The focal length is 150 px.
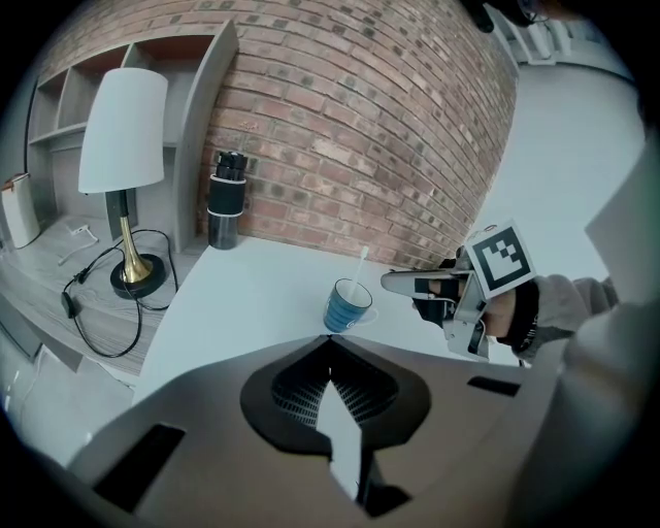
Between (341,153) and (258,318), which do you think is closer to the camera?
(258,318)

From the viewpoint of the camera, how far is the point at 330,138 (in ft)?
1.282

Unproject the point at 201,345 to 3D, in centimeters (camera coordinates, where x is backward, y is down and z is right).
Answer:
(-17.9, 12.7, -19.2)

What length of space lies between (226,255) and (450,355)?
70.1 centimetres

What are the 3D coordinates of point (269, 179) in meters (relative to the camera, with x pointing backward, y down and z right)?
(-0.416, -0.247, -0.176)

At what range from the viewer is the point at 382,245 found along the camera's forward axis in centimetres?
67.5

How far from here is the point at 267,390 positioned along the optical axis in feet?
0.141

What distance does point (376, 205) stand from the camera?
0.556m

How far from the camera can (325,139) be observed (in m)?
0.389

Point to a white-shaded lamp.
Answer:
(124, 135)

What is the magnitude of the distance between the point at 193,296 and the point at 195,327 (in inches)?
2.72

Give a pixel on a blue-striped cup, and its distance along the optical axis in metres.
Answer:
(349, 306), 0.250 metres

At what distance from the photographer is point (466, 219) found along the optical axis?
0.741 m

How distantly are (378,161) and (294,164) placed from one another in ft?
0.927

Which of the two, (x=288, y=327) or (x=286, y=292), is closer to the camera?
(x=288, y=327)

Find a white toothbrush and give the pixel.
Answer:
(356, 275)

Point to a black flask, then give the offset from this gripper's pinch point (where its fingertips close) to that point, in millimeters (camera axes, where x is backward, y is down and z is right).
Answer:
(223, 199), offset (-196, -200, -252)

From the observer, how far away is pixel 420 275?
181 millimetres

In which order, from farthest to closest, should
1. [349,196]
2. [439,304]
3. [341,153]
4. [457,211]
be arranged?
[457,211] > [349,196] > [341,153] > [439,304]

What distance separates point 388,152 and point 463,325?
0.550 metres

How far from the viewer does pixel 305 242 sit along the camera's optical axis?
56.6cm
